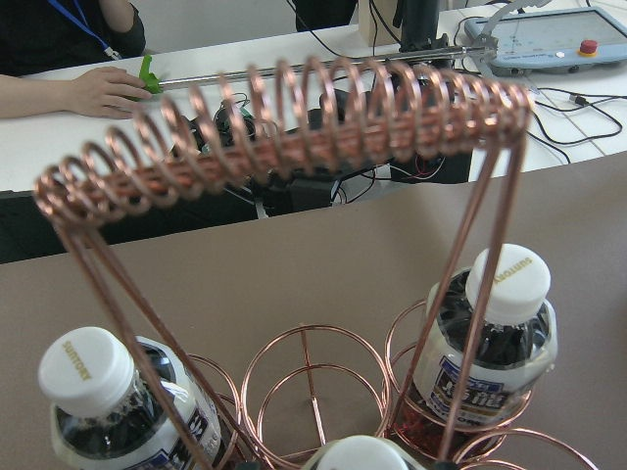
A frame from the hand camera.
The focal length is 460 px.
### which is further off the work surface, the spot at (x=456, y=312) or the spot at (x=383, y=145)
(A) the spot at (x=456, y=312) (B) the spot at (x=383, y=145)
(B) the spot at (x=383, y=145)

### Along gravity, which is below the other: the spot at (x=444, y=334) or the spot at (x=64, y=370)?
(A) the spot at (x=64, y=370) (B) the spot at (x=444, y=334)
(B) the spot at (x=444, y=334)

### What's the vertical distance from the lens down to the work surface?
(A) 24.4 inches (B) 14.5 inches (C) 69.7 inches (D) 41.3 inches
(B) 14.5 inches

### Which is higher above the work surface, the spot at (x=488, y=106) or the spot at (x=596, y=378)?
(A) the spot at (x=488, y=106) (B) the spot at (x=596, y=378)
(A) the spot at (x=488, y=106)

